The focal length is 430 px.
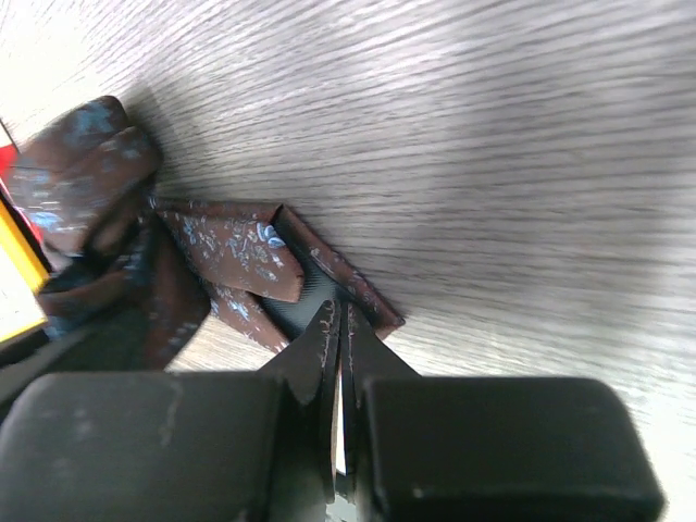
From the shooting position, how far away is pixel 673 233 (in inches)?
3.08

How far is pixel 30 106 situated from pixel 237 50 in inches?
8.30

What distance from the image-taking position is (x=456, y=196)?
10.3 centimetres

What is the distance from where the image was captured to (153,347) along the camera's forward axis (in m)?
0.177

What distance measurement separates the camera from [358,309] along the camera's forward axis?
134 millimetres

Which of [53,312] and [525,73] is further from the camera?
[53,312]

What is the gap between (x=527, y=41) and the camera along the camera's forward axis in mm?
77

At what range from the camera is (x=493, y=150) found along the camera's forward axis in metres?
0.092

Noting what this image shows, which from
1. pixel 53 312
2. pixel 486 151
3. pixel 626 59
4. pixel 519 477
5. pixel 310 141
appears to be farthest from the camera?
pixel 53 312

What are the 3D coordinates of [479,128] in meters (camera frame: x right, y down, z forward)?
(0.028, -0.028, 0.091)

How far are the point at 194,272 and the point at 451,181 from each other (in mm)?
137

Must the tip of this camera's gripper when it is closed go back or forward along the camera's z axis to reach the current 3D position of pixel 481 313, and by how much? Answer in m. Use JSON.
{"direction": "back", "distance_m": 0.032}

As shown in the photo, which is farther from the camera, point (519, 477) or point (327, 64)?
point (327, 64)

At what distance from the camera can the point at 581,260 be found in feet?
0.301

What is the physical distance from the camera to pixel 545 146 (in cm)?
8.5

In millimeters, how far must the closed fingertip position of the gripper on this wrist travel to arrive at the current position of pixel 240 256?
43

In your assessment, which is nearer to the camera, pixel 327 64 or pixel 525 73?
pixel 525 73

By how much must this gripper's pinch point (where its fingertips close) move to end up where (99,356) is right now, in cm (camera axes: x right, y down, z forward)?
(-8.8, 1.7, 0.4)

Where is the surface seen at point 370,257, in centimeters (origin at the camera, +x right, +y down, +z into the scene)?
(0.6, -0.1, 13.4)

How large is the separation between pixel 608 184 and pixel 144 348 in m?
0.169

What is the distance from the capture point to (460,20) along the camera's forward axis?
0.083 m

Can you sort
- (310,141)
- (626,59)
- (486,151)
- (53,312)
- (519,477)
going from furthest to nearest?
(53,312) → (310,141) → (486,151) → (626,59) → (519,477)

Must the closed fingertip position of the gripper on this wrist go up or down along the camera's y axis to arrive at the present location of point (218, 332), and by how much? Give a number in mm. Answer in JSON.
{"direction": "down", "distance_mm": 24}

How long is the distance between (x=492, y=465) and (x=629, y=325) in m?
0.080

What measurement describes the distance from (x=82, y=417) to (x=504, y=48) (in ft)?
0.285

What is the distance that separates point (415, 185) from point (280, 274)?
60 mm

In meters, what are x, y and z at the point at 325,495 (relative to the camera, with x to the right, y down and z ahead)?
(-0.004, 0.044, 0.079)
